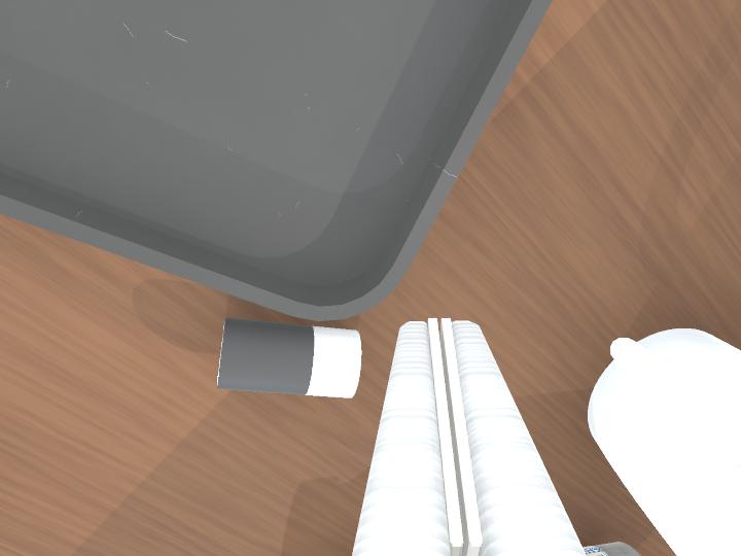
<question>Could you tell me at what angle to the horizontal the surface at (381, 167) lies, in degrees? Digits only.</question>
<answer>0</answer>
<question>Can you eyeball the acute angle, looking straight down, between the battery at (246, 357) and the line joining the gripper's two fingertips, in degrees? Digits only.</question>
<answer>13</answer>
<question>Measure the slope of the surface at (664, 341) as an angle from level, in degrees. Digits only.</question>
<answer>85</answer>
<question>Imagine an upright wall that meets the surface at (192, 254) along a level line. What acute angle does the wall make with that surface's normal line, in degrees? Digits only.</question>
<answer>90</answer>
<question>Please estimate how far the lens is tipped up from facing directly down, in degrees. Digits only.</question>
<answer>25</answer>
